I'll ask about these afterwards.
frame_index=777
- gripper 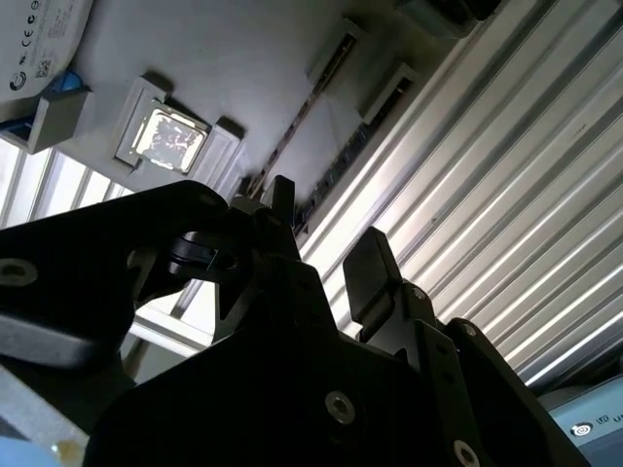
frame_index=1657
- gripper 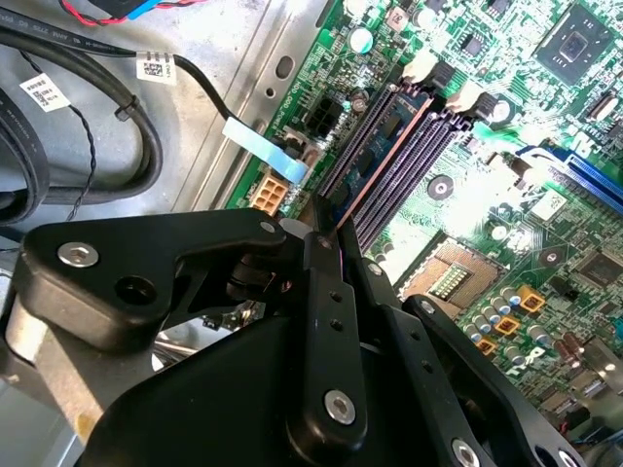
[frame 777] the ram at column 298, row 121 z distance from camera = 227 mm
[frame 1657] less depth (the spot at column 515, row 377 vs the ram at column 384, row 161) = the ram at column 384, row 161
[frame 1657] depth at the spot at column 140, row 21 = 147 mm
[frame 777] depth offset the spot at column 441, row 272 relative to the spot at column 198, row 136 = 58 mm
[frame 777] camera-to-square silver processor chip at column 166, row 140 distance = 226 mm
